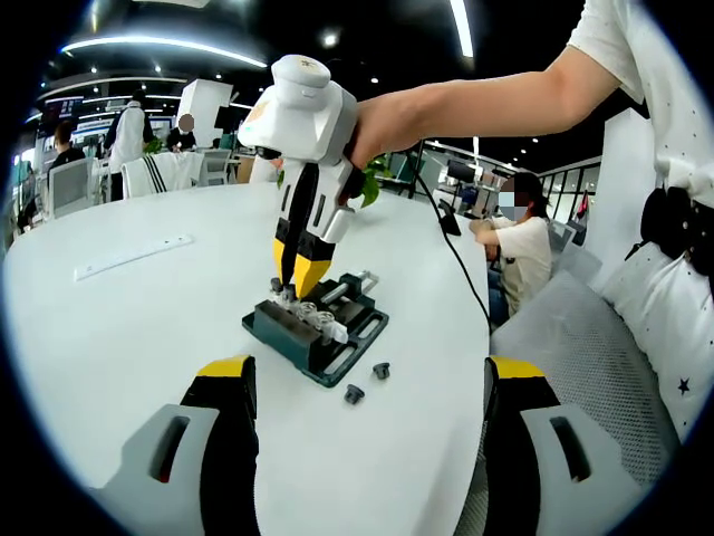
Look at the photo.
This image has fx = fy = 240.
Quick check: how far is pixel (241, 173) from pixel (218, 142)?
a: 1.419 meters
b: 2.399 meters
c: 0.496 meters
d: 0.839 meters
d
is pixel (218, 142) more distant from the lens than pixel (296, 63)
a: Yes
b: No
a
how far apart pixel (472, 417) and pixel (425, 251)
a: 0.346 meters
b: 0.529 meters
b
